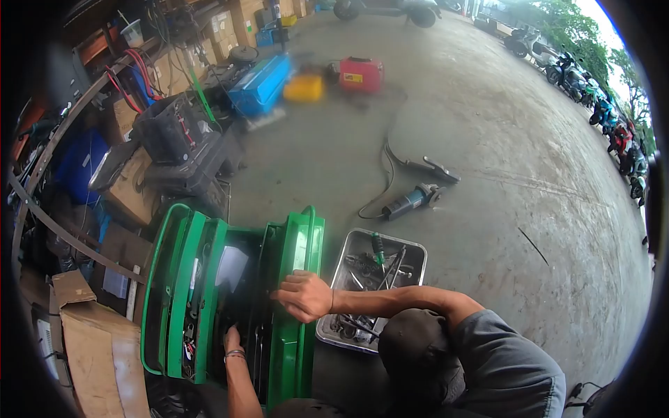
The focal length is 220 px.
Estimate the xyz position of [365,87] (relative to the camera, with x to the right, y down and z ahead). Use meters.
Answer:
(0.193, -0.775, 1.232)

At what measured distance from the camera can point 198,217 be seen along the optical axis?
0.59 meters

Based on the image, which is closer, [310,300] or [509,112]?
[310,300]

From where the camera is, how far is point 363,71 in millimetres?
1188

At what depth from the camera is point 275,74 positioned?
122.2 centimetres

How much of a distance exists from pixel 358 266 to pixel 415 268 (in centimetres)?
19.2

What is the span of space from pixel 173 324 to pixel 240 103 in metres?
1.15

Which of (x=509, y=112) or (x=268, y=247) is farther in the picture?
(x=509, y=112)

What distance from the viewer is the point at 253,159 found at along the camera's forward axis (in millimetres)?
980

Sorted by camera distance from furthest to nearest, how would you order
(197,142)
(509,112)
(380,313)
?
(509,112) → (197,142) → (380,313)

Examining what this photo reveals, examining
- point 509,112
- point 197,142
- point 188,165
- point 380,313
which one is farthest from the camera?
point 509,112

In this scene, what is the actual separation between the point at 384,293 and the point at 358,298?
0.05 meters

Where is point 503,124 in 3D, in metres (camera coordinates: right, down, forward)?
(1.265, -0.624, 1.160)

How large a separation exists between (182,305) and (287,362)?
1.140 ft

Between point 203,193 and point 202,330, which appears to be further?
point 203,193

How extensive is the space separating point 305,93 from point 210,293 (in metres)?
1.31

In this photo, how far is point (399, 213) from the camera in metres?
0.77

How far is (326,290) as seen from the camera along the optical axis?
1.365ft

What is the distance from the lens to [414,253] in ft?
2.21

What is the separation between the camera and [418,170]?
90.6cm

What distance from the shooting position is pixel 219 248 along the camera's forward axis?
1.992ft

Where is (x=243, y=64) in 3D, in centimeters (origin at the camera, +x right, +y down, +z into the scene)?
(-79.4, -123.8, 143.9)

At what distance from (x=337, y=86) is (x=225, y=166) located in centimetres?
88.4
